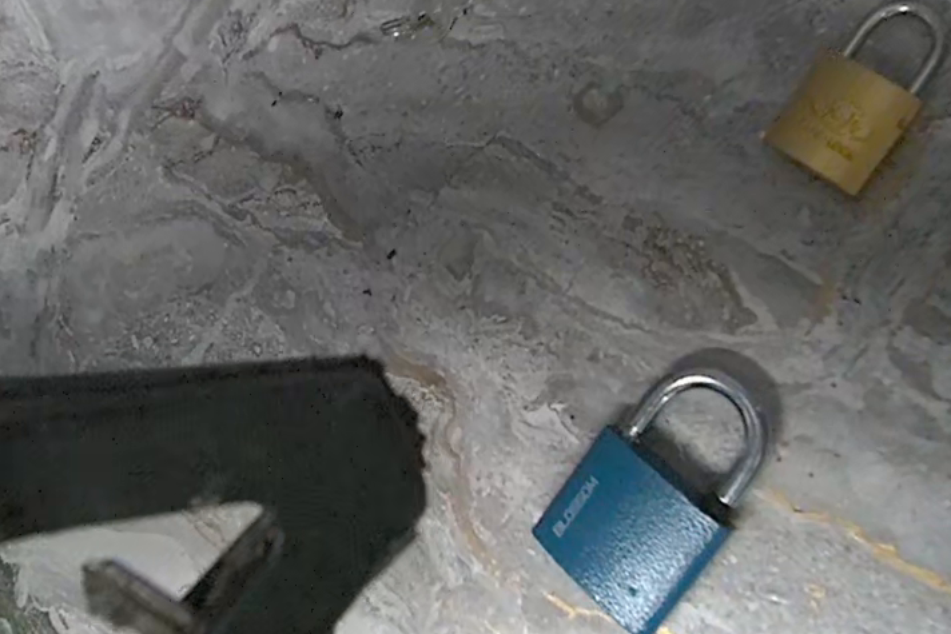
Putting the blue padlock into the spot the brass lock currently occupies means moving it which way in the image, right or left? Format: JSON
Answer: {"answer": "right"}
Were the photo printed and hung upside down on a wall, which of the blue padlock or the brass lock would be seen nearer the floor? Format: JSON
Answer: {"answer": "the brass lock"}
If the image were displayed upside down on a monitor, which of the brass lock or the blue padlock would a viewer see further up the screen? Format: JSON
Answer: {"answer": "the blue padlock"}
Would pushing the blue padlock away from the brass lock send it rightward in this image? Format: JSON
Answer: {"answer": "no"}
